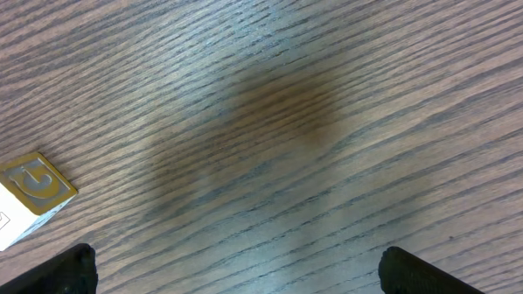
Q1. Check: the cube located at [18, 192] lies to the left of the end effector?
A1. yep

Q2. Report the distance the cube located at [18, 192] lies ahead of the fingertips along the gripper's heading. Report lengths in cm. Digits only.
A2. 3.2

